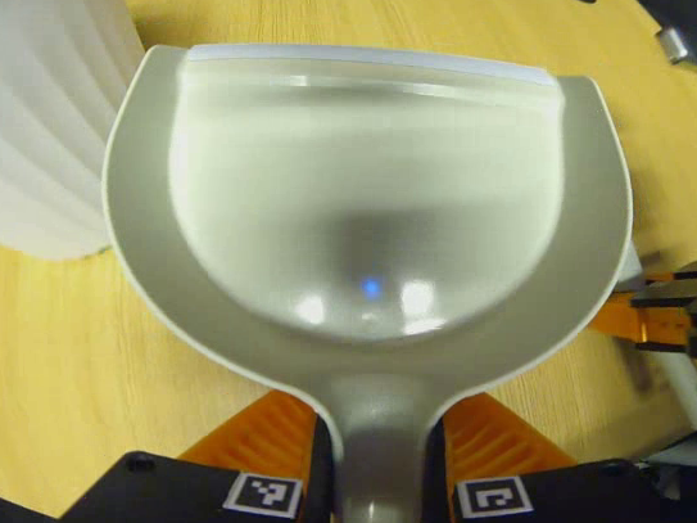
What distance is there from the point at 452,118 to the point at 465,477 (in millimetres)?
156

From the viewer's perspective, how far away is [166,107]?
6.10 inches

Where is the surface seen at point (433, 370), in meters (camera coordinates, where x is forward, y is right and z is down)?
(0.132, 0.028, 0.043)

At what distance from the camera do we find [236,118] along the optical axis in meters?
0.16

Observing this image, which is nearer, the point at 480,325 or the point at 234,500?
the point at 234,500

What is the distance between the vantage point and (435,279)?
16.2cm

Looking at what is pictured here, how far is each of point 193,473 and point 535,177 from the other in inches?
7.01

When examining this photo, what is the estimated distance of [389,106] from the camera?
0.16 metres

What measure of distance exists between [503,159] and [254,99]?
11.5 centimetres

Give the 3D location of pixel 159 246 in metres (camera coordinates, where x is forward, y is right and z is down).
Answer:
(0.142, -0.071, -0.004)

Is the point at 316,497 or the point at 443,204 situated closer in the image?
the point at 316,497

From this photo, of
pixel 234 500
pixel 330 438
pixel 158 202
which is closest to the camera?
pixel 234 500

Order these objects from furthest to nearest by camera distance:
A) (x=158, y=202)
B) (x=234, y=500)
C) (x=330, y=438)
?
(x=158, y=202)
(x=330, y=438)
(x=234, y=500)

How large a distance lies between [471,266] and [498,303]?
0.02 metres

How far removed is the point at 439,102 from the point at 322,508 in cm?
17.4

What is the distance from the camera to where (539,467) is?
0.08 metres

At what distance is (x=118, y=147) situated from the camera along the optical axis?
0.439 feet

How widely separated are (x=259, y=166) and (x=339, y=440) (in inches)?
4.85

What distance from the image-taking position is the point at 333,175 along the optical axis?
0.17 meters

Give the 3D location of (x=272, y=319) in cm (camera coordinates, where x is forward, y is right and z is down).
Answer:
(15.6, -2.9, 2.6)

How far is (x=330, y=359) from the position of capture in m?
0.14

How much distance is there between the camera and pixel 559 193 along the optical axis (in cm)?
16.5

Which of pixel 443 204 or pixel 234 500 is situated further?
pixel 443 204
